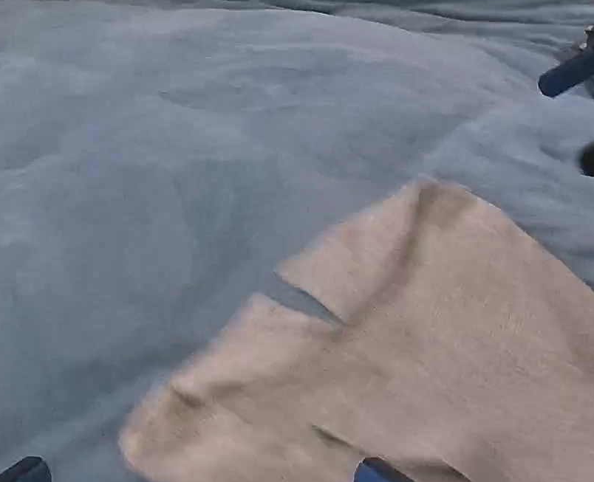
Query: Which one is deeper in the image, the grey garment near (427, 355) or the blue blanket near (57, 191)?
Result: The blue blanket.
Query: Does the spot at pixel (170, 136) or the spot at pixel (134, 449) sit farther from the camera?
Result: The spot at pixel (170, 136).
Query: How long would a straight line from the blue blanket near (57, 191) to the grey garment near (427, 355) be?
Result: 29.0 centimeters.
Query: the camera and the spot at pixel (476, 111) more than 100 centimeters apart? (Y/N)
Result: N.
Query: Does the camera see the spot at pixel (419, 404) from a shorter distance than the spot at pixel (254, 180)? (Y/N)
Result: Y.
